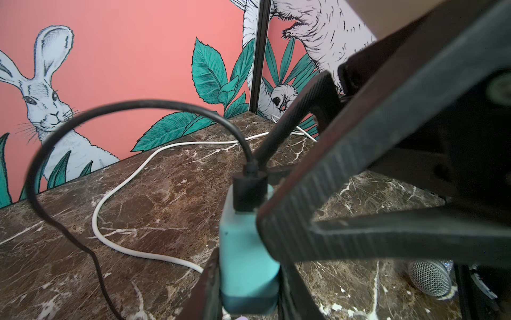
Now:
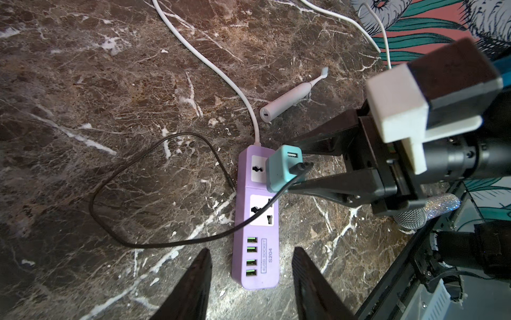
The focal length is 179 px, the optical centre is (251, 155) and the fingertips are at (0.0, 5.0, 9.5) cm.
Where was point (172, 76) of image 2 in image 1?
[117, 297]
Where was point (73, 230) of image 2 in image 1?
out of view
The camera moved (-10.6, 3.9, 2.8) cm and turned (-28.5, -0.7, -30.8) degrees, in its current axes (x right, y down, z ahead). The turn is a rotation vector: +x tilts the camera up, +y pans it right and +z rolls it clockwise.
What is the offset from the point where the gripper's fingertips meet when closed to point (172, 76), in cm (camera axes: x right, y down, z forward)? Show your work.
Match in image 1: (117, 297)
Lens distortion: small
Corrected for the turn = (117, 297) rotated by (28.5, 0.7, 30.8) degrees = (113, 119)
Disparity in x = 113 - 172 = -59 px
Pixels from centre = 113 - 251 = -138 px
Depth = (focal length * move right - pixels from centre * move ahead) / disparity = (179 * (-10.6) - (-138) * 2.8) / (-59) = (-1897.4 - (-386.4)) / (-59) = -1511 / (-59) = 25.6 cm
Right of the camera: about -11.2 cm
Down from the camera: about -10.5 cm
Offset = (right, down, depth) - fingertips = (-11.2, -10.5, 25.6) - (0.0, 5.0, 9.5) = (-11.2, -15.5, 16.1) cm
Between the fingers? no
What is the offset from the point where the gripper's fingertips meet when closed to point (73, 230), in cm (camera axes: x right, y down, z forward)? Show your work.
Match in image 1: out of view, so can't triangulate
Depth: about 17.2 cm
Right of the camera: about -17.0 cm
Down from the camera: about 6.8 cm
Offset = (right, down, depth) - fingertips = (-17.0, 6.8, 17.2) - (0.0, 5.0, 9.5) = (-17.0, 1.8, 7.7) cm
Between the fingers? no
